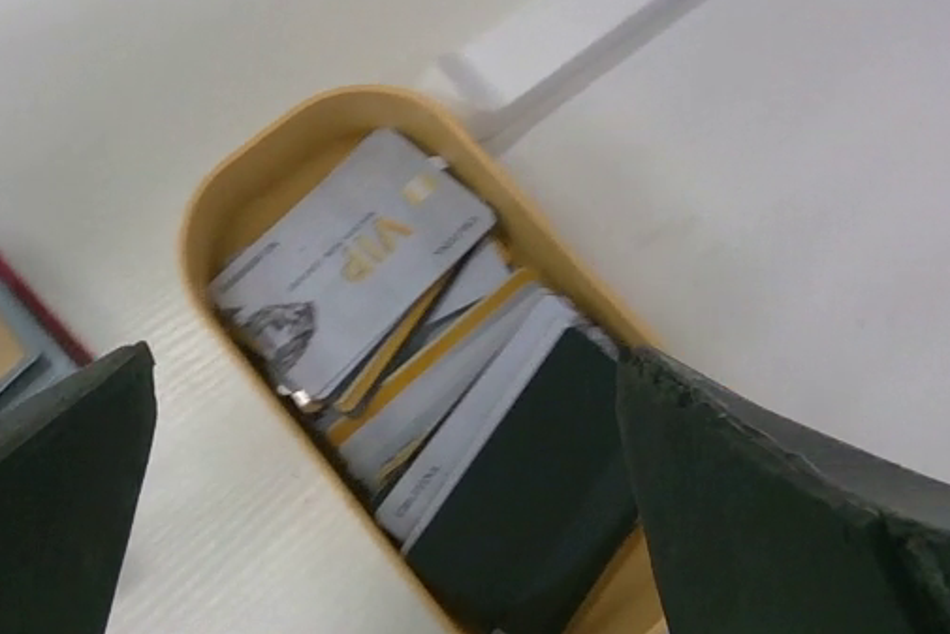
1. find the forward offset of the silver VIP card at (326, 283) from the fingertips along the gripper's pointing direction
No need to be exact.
Around 9 centimeters
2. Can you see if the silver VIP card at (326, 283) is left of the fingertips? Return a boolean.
True
